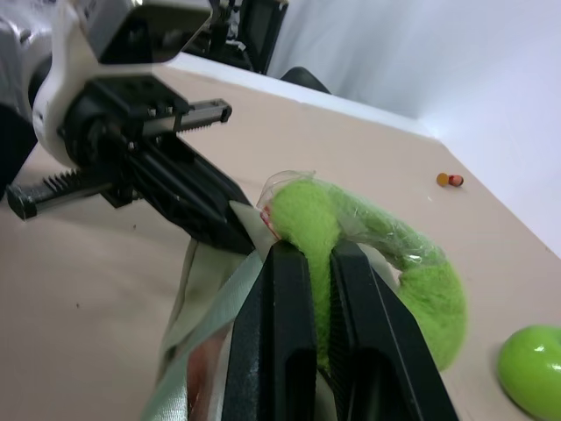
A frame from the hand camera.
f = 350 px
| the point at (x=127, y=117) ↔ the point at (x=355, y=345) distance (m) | 0.134 |
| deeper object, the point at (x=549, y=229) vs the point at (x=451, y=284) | point at (x=549, y=229) |
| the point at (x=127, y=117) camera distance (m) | 0.149 |
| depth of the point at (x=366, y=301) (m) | 0.068 |
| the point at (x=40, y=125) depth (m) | 0.167 |
